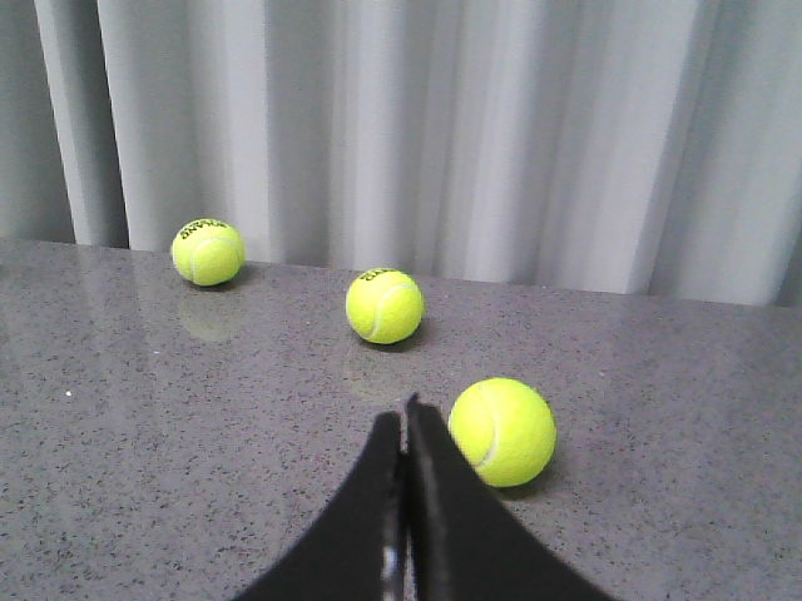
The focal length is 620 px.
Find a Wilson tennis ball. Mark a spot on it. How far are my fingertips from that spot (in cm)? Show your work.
Where the fingertips would meet: pixel (412, 455), depth: about 11.7 cm
Wilson tennis ball: pixel (503, 426), depth: about 36.8 cm
Forward = object depth - fingertip depth = 36.8 - 11.7 = 25.1 cm
Right of the fingertips: about 6.0 cm
Down from the fingertips: about 5.2 cm
Straight-line distance = sqrt(forward^2 + right^2 + down^2) = sqrt(25.1^2 + 6.0^2 + 5.2^2) = 26.3 cm
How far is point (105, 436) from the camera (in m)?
0.419
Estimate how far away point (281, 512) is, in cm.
36.7
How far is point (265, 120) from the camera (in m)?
0.625
